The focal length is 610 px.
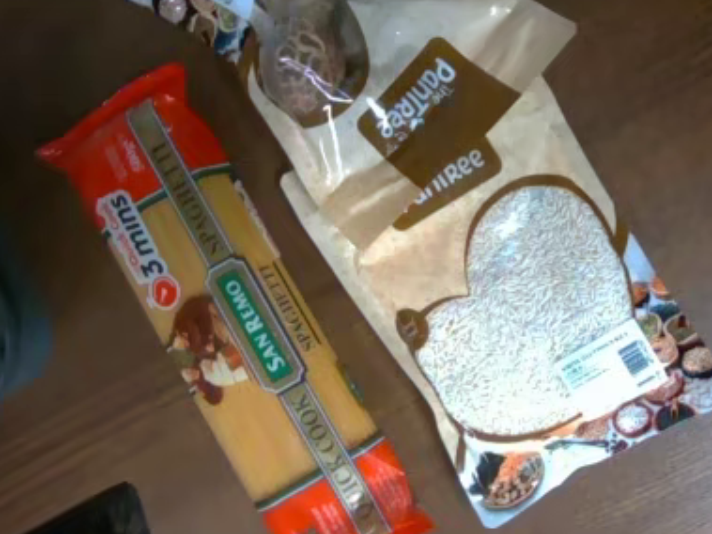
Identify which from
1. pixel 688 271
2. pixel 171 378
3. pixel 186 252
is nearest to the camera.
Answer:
pixel 688 271

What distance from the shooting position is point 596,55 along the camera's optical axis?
330 millimetres

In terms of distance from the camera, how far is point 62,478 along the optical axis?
16.59 inches

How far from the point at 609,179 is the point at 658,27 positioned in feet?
0.288

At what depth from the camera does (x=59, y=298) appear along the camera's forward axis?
42.2 cm

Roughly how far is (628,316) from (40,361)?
1.189 feet

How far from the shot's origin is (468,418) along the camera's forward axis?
327mm

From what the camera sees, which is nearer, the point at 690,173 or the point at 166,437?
the point at 690,173

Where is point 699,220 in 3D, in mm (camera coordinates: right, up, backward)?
(190, 26, -314)

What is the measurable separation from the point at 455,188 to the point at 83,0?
0.878 ft

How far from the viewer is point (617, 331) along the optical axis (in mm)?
307

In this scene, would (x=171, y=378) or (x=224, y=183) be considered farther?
(x=171, y=378)

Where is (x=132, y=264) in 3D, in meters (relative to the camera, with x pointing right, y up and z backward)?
(-0.125, 0.001, -0.370)

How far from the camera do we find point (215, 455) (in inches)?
15.45

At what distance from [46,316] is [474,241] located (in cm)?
28.0

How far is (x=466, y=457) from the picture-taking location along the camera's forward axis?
330 millimetres

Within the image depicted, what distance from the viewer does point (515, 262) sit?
32.5cm

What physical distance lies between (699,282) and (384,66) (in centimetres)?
20.9

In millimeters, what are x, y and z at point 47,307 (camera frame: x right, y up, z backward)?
(-195, -27, -424)

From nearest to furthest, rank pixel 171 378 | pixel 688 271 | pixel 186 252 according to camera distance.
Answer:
pixel 688 271, pixel 186 252, pixel 171 378

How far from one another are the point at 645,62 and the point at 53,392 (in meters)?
0.416

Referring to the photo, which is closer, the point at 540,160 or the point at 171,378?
the point at 540,160

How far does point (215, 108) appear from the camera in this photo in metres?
0.392
